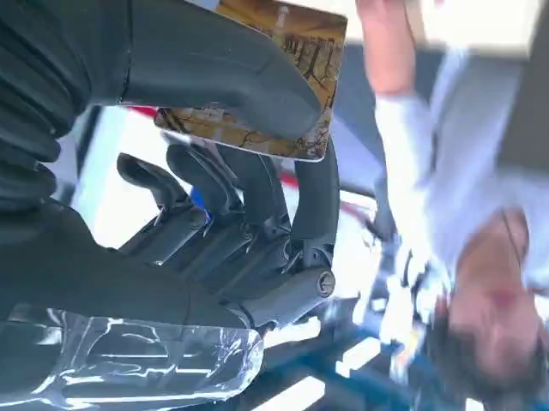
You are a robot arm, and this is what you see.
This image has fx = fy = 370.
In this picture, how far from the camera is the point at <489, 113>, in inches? 23.9
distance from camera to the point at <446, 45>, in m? 0.525
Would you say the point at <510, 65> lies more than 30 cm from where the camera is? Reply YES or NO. YES.
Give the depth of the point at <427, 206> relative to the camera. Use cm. 67.5
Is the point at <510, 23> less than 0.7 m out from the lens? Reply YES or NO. YES.
